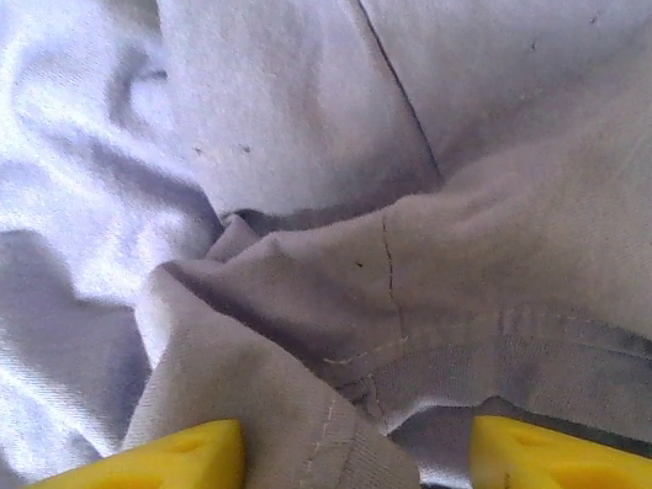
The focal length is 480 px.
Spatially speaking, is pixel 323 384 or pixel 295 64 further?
pixel 295 64

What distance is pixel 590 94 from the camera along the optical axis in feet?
0.333

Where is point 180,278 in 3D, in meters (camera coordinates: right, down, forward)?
(-0.033, 0.008, 0.111)

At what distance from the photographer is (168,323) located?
10.0 cm

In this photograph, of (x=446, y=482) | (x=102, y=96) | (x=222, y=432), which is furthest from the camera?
(x=102, y=96)

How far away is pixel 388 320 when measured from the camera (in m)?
0.108

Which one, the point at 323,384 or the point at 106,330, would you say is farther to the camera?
the point at 106,330

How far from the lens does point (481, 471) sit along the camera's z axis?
0.277 feet

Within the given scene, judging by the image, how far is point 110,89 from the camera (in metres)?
0.126

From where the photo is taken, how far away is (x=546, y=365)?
103 mm

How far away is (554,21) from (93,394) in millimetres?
141

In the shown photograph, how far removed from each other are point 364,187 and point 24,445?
116 millimetres

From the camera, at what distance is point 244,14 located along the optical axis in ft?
0.363

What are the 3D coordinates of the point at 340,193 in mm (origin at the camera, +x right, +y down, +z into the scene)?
(4, -12, 115)

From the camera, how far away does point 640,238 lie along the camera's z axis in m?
0.096

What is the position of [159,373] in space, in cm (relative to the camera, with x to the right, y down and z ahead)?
(-3.2, 2.5, 9.4)

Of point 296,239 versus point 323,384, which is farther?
point 296,239

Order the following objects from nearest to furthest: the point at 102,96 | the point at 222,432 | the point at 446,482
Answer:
the point at 222,432 → the point at 446,482 → the point at 102,96

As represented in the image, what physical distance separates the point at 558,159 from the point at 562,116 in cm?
1.2

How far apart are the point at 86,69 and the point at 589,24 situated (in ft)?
0.395

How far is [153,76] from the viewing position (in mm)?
127

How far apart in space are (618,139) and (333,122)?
0.202ft

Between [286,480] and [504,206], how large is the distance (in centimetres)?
6.8
